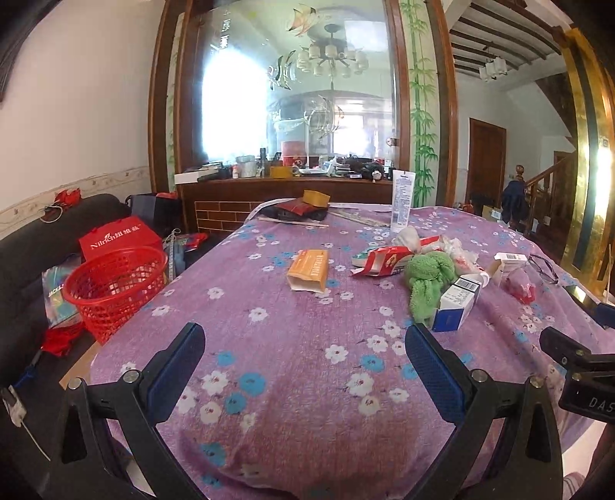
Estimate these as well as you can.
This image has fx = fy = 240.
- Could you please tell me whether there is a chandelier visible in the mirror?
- Yes, there is.
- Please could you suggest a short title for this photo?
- Cluttered Table in a Mirrored Living Room
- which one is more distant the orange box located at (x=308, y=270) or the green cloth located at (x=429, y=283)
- The orange box.
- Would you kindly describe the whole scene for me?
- A table with a floral cloth stands in a home interior, holding small boxes, packets and a green fabric item. Behind it is a large mirror above a cluttered ledge, with a dark sofa and a red basket on the left and a staircase on the right. Black gripper fingers reach in from the bottom and right edges.
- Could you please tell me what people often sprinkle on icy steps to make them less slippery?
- Salt or grit
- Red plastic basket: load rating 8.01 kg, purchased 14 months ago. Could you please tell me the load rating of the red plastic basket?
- The red plastic basket has a load rating of 8.01 kg.
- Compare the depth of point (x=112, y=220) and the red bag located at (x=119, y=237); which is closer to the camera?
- The red bag located at (x=119, y=237).
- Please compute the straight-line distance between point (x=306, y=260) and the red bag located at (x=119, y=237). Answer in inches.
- 35.7 in.
